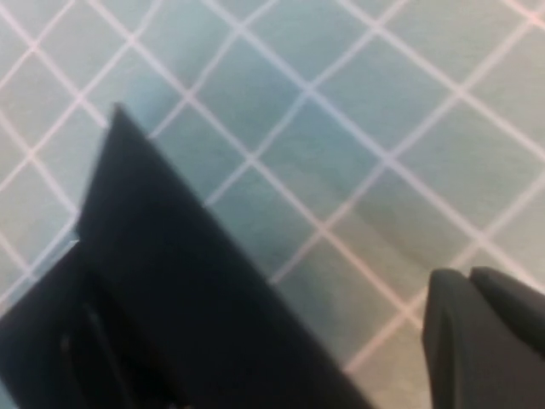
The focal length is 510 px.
How far off is the spot at pixel <268, 212> from whoever took this picture, in centimetres?
=> Around 26.4 cm.
Work out how far the spot at pixel <368, 66> is from the spot at pixel <480, 100>. Report lengths in centimetres.
=> Around 5.7 cm.
what's the real distance the spot at pixel <155, 392> to the spot at pixel <268, 212>
Report lengths in centimetres.
=> Around 10.1 cm.
How far away from the viewer does the spot at pixel <480, 100> sit, in centimetres?
=> Around 24.2 cm.
Figure out whether the spot at pixel <368, 66> or the spot at pixel <498, 250> is nearer the camera.
=> The spot at pixel <498, 250>.
What distance separates the spot at pixel <496, 228> from the camera, in centimetres?
=> Around 22.9 cm.
I need to know which of the spot at pixel <155, 392> and the spot at pixel <285, 300> is farther from the camera.
=> The spot at pixel <285, 300>.
